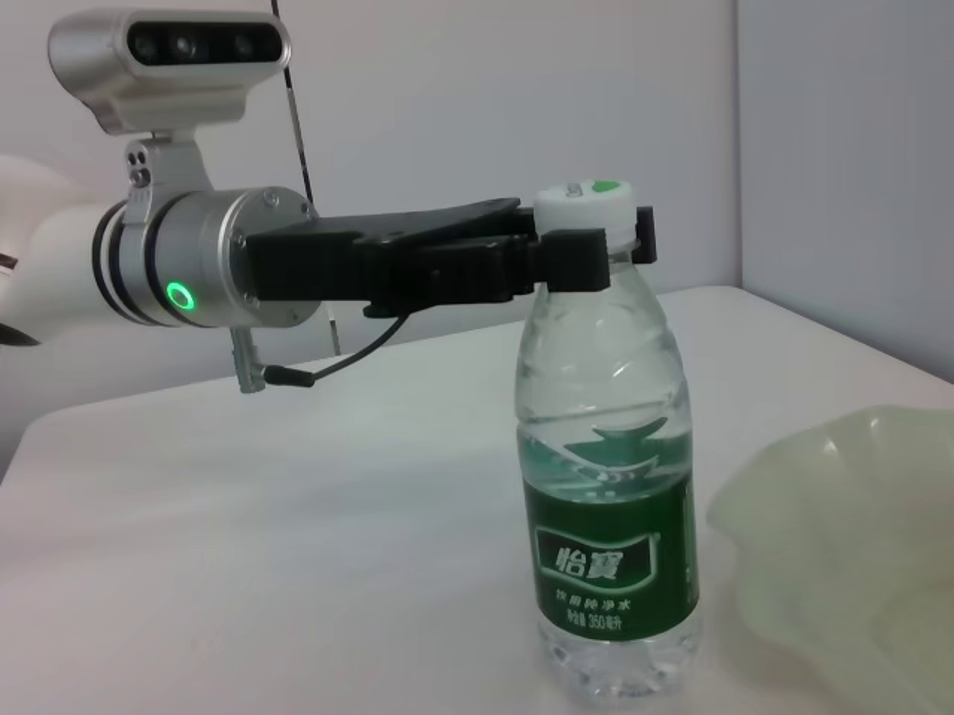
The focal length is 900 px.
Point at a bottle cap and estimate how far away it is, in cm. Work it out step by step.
Location: (588, 204)
Edge pixels: (534, 216), (637, 216)
Size in pixels = 637 − 534 = 103 px
True size ≈ 3.2 cm
Distance = focal length × true size / size in pixels = 900 × 3.2 / 103 = 28.0 cm
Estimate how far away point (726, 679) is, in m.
0.354
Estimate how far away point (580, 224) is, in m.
0.278
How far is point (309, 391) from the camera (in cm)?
68.2
